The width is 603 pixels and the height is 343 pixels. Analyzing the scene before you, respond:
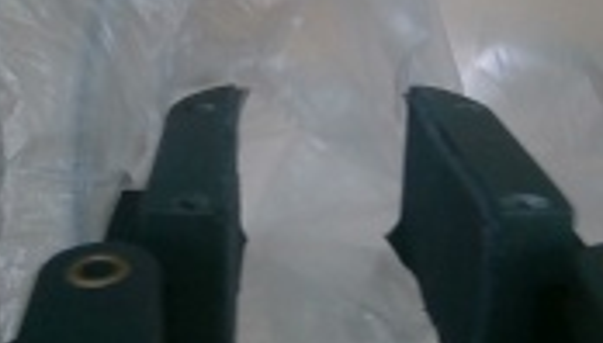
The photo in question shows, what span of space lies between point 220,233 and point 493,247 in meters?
0.027

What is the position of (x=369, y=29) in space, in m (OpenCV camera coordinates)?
(0.023, -0.048, 0.252)

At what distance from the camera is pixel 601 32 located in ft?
0.828

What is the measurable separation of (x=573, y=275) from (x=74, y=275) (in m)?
0.047

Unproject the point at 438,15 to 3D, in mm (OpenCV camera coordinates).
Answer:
(46, -53, 255)

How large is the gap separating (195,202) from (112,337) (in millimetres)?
20

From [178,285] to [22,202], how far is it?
18.1 cm

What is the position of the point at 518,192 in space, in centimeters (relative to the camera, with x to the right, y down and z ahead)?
(2.2, 0.2, 8.0)

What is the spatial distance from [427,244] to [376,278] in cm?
13.9

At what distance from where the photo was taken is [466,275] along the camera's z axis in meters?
0.082

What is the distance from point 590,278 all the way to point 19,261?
0.202 m

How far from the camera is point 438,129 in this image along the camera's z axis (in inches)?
3.72

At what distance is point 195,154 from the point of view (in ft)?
0.292

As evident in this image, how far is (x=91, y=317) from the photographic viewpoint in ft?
0.210

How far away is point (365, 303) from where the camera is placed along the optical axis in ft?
0.761

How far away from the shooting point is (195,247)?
77 mm

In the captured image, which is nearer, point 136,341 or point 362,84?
point 136,341

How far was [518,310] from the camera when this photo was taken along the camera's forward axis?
79 millimetres

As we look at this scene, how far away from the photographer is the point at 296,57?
0.253 metres

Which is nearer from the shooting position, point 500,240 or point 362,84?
point 500,240

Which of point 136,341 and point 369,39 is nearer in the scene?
point 136,341
